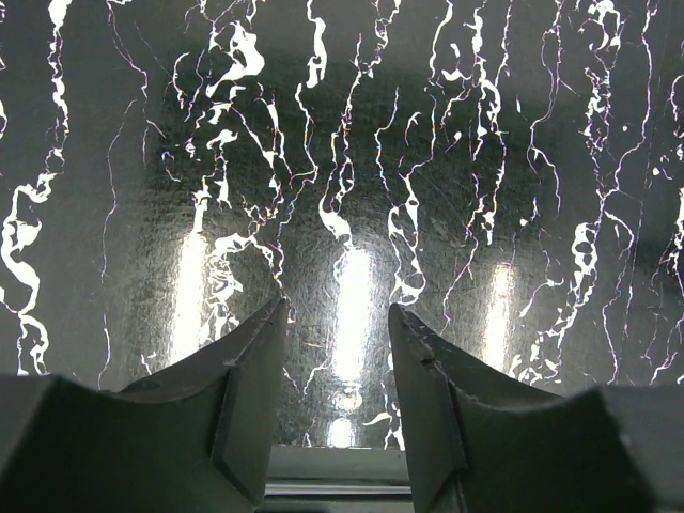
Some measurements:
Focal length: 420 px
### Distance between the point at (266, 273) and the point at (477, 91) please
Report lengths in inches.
Approximately 8.7 inches.

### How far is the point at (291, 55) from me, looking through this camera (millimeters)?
Roughly 308 millimeters.

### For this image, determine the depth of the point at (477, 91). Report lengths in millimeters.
333 millimeters from the camera.

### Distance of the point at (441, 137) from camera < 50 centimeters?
Yes

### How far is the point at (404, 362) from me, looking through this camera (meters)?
The camera is 0.122 meters from the point at (404, 362).

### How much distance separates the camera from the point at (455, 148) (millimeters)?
Somewhere near 332 millimeters.

